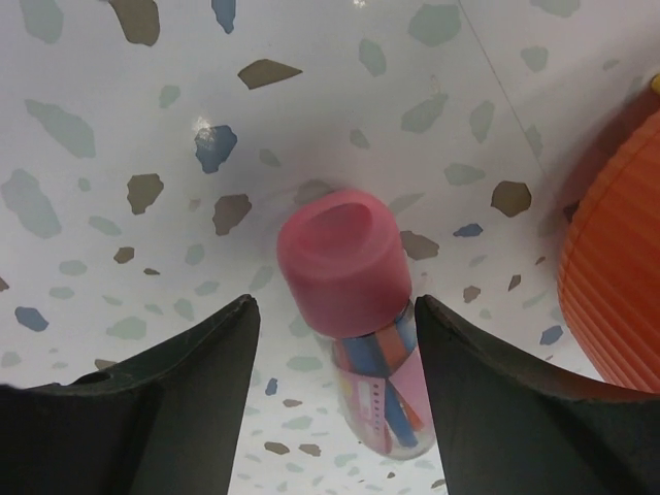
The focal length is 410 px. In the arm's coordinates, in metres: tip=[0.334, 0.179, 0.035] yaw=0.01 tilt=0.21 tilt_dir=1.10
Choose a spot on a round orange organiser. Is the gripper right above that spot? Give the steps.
Round orange organiser: at (611, 258)
Where the gripper would land: (334, 302)
Offset right in the picture ≈ 0.082 m
Offset up in the picture ≈ 0.030 m
Picture right, in the arm's axes = (cos(yaw), sin(yaw)) = (cos(0.01), sin(0.01)) = (1.000, 0.010)
Picture up, in the arm's axes = (-sin(yaw), cos(yaw)) = (-0.010, 1.000)
Move = offset right × picture right + offset up × picture up = 0.082 × (1.000, 0.010) + 0.030 × (-0.010, 1.000) = (0.082, 0.031) m
Goal = tip + move = (0.334, 0.179) + (0.082, 0.031) = (0.416, 0.210) m
Distance to move = √(0.082² + 0.031²) = 0.088 m
Lined up (within 0.02 m)? 0.088 ≥ 0.02, so no
